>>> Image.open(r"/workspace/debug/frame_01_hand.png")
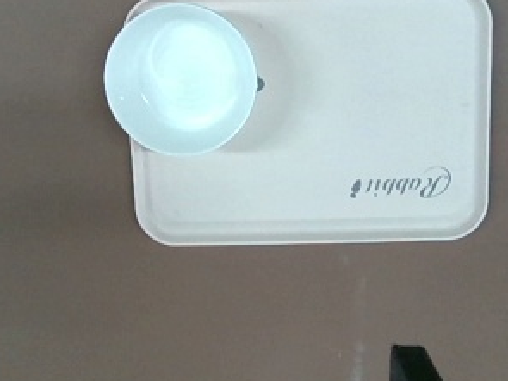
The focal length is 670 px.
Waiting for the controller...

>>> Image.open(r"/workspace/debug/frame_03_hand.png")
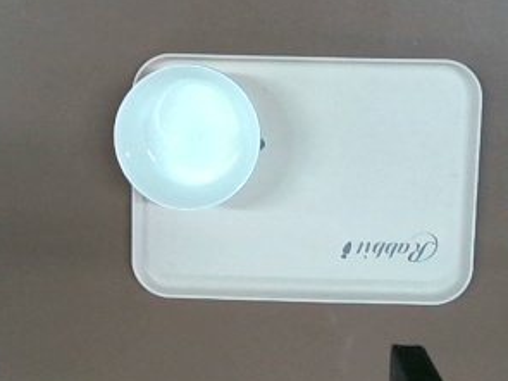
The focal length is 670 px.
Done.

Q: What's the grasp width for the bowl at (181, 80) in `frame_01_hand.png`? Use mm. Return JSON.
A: {"result_mm": 120}
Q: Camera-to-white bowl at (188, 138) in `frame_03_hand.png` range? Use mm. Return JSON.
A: {"result_mm": 583}
